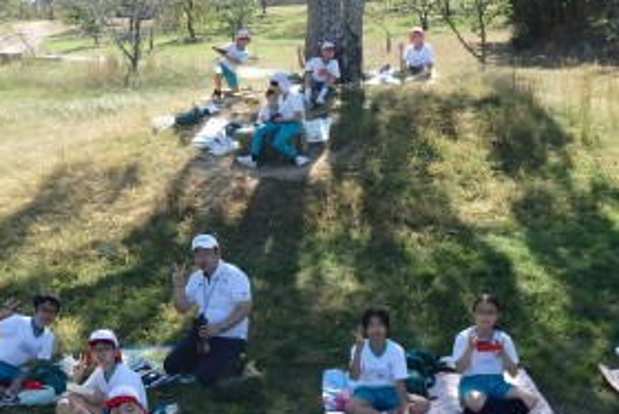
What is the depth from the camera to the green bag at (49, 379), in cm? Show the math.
Edge pixels: (31, 371), (65, 390)
True size parallel to the image plane ≈ 35.1 cm
Size in pixels = √((65 - 31)² + (390 - 371)²) = 39 px
Focal length ≈ 730 px
Depth = focal length × true size / size in pixels = 730 × 35.1 / 39 = 657.0 cm
